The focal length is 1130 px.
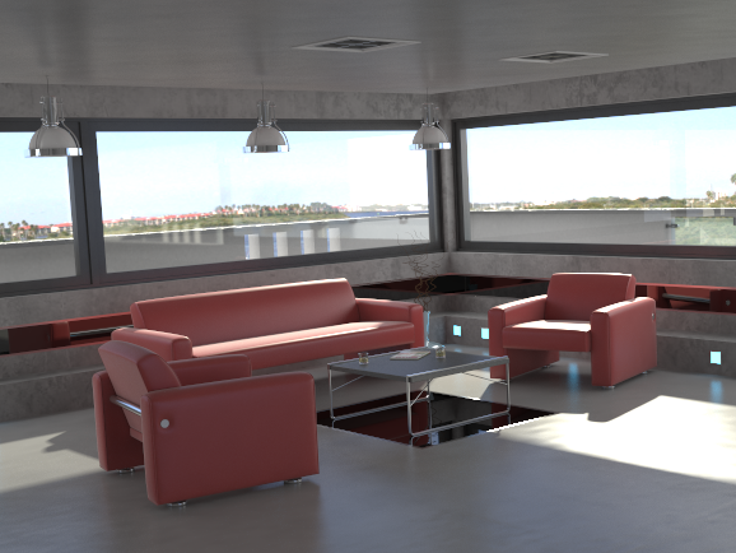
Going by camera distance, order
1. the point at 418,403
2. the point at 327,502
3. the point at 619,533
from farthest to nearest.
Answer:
1. the point at 418,403
2. the point at 327,502
3. the point at 619,533

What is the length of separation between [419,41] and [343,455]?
2.75 m

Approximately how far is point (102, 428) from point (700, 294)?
5599 mm

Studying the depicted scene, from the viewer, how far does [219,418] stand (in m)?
6.61

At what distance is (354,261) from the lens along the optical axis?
1200 centimetres

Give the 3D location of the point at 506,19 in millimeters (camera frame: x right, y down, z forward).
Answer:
(739, -1371, 6021)

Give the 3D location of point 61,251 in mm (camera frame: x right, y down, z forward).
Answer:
(-2667, -214, 10130)

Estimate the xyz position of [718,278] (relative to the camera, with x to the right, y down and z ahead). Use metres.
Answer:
(3.18, 0.02, 10.02)

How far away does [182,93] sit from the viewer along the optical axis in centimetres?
1064

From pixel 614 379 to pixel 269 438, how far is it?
360 centimetres

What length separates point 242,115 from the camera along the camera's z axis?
1105cm

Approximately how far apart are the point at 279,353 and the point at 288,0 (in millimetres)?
4602

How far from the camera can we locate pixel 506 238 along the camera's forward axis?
12353mm

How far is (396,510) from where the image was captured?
6228mm

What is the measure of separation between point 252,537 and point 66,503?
1451 mm

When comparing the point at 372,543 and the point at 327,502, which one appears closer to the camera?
the point at 372,543

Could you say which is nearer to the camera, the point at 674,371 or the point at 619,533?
the point at 619,533

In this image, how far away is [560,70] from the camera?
30.0ft

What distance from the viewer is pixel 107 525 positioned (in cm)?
629

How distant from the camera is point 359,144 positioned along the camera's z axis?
12.1m

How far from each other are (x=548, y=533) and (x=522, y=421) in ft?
8.69

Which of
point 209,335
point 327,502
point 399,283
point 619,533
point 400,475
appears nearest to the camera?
point 619,533

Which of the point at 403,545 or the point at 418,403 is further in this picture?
the point at 418,403
